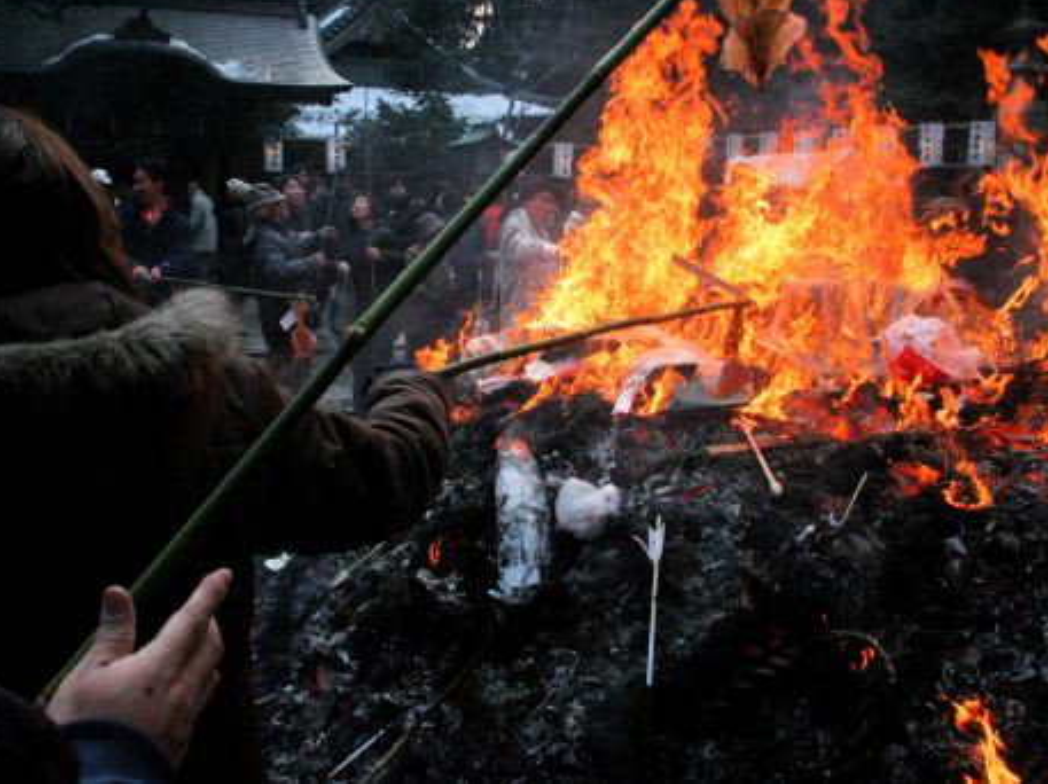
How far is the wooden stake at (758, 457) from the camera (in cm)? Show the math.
Endpoints: (740, 419), (779, 496)
Physical span ≈ 46.7 cm
Span in pixels = √((779 - 740)² + (496 - 419)²) = 86 px
Focal length ≈ 880 px
Depth = focal length · physical span / span in pixels = 880 · 46.7 / 86 = 477.9 cm
